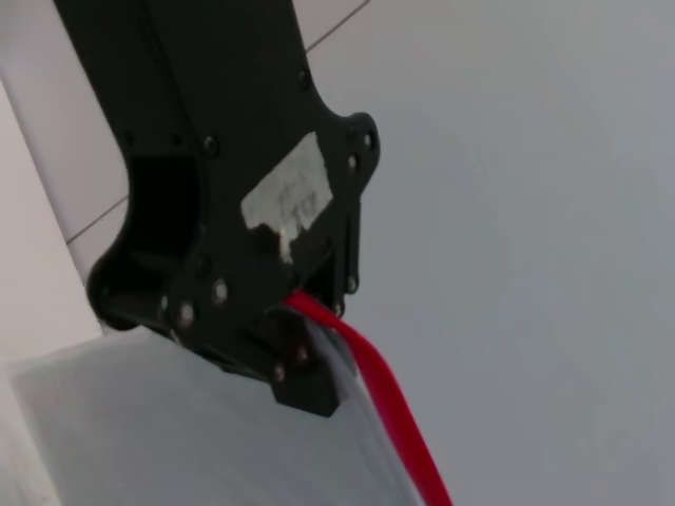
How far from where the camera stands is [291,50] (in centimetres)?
15.0

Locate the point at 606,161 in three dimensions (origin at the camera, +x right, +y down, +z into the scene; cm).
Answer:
(15.8, -5.6, 38.8)

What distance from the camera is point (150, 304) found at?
5.63 inches

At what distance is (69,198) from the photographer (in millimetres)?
557

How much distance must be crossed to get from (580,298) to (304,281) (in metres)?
0.252

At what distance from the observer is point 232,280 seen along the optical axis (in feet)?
0.499

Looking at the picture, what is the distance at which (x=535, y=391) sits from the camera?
1.218 feet

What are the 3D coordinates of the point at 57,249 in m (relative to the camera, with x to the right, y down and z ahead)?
(-0.241, -0.004, 0.540)

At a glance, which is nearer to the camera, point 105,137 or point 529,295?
point 529,295

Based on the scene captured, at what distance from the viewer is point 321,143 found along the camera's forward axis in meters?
0.165

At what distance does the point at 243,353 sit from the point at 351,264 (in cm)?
4.4

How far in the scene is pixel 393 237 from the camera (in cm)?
42.9

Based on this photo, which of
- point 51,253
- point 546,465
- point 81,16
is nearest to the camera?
point 81,16

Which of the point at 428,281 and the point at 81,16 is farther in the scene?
the point at 428,281

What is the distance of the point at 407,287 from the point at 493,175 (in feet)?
0.301

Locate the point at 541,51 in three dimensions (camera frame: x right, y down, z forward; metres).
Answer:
(0.129, -0.133, 0.421)

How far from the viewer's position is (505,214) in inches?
16.00

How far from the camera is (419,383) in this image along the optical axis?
0.395 meters

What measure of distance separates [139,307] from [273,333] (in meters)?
0.042

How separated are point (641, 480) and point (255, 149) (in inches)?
11.55

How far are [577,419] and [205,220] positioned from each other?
0.287 meters

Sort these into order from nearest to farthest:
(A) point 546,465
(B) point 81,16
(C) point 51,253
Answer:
(B) point 81,16
(A) point 546,465
(C) point 51,253
